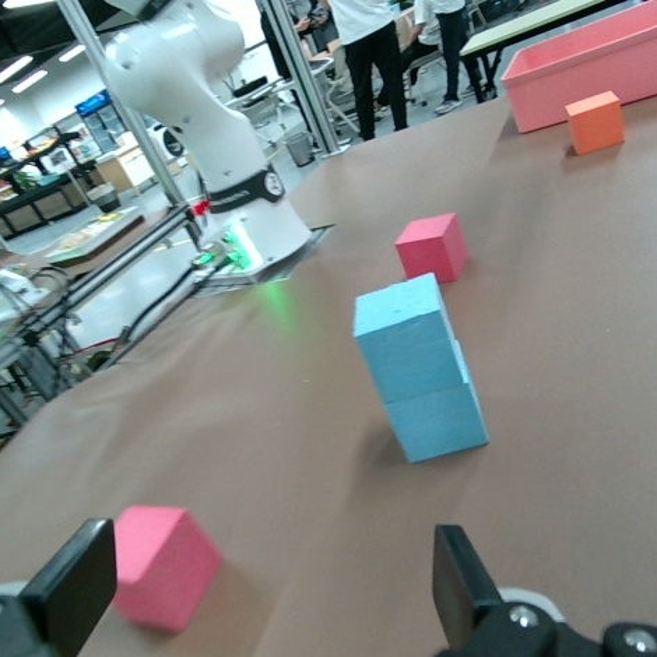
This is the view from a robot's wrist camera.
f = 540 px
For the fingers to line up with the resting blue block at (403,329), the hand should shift 3 in to the right.
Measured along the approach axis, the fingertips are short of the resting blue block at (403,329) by 8 in.
